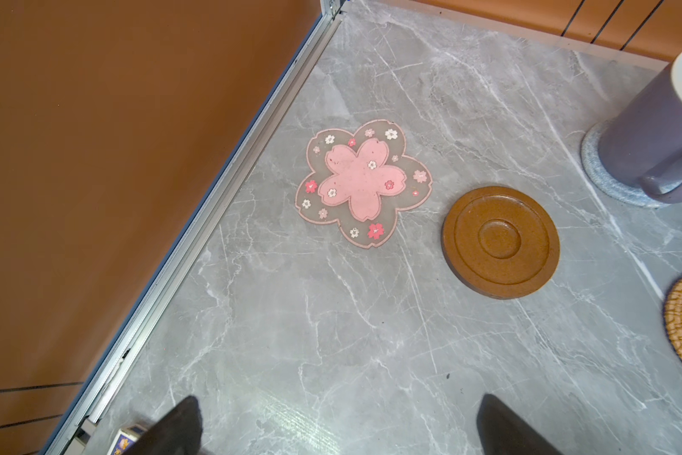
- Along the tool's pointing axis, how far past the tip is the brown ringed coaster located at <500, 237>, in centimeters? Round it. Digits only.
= 20
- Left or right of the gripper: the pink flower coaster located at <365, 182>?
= right
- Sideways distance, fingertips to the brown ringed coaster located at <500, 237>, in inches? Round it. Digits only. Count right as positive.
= 7
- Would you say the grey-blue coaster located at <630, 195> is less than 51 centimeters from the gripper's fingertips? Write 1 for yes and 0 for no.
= 1
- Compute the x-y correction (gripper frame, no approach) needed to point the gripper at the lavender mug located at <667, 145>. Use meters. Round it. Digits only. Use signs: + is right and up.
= [0.28, 0.05]
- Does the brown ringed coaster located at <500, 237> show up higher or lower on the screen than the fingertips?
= higher
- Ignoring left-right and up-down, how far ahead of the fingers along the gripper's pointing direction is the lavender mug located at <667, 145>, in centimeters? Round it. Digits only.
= 19
